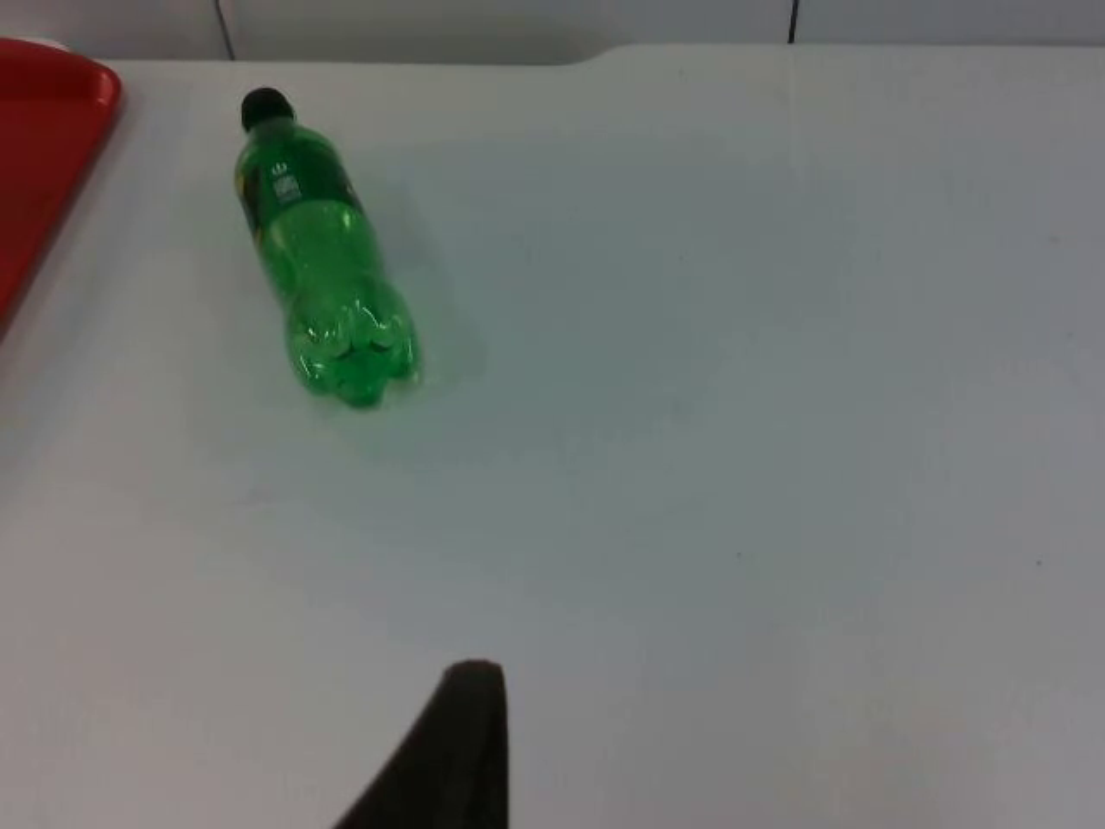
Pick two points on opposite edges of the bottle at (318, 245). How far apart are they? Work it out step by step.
Physical size ≈ 5.7 cm
Edge pixels: (265, 268), (368, 224)
Size in the image = √((368 - 265)² + (268 - 224)²) = 112 px
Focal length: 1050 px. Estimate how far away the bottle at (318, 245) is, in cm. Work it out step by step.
Distance from the camera = focal length × physical size / size in the image = 1050 × 5.7 / 112 = 53.4 cm
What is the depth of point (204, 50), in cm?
76.9
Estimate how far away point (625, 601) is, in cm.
45.2
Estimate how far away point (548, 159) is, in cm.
65.5
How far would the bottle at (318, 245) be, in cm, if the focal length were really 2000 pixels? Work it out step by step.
Distance from the camera = focal length × physical size / size in the image = 2000 × 5.7 / 112 = 101.8 cm
